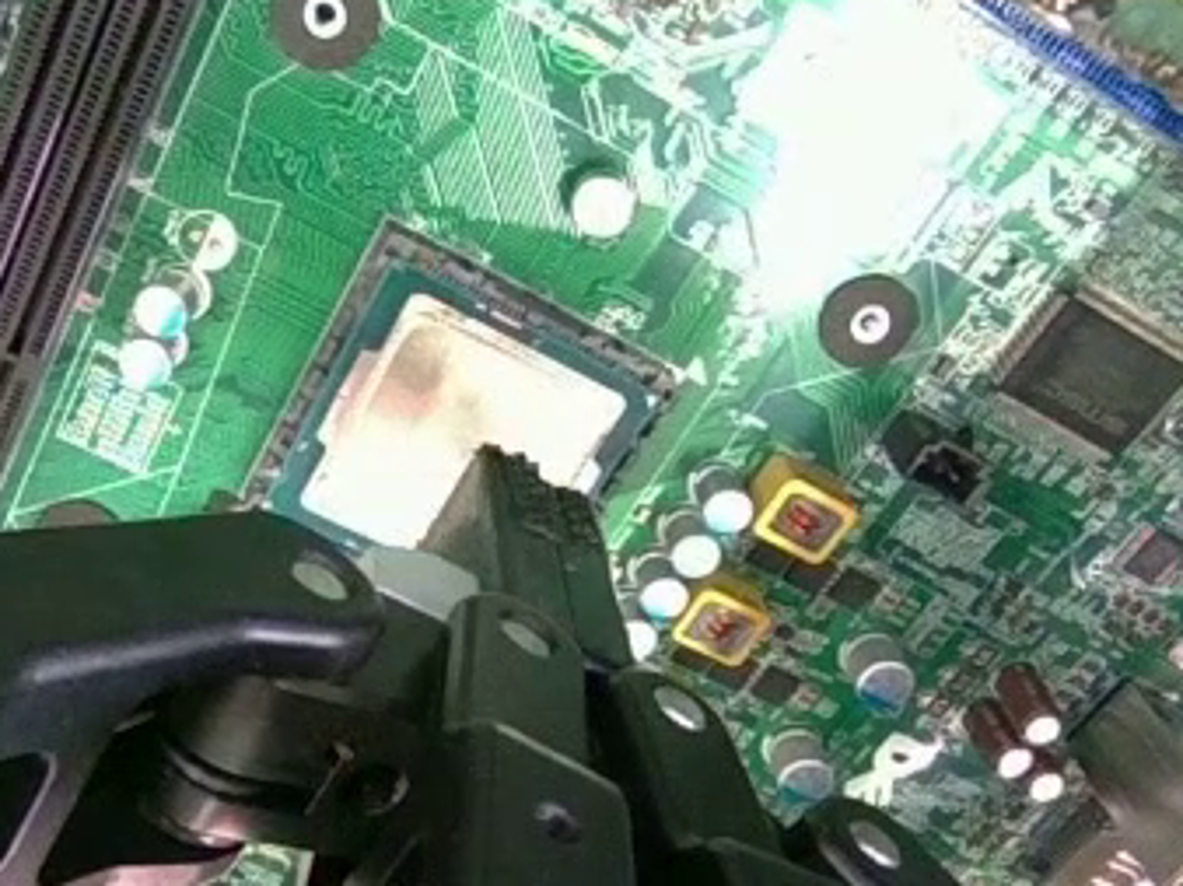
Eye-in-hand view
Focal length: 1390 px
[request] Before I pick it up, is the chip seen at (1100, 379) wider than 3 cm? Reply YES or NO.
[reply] NO.
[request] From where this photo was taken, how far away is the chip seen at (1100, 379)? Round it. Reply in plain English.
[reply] Its depth is about 17 cm.
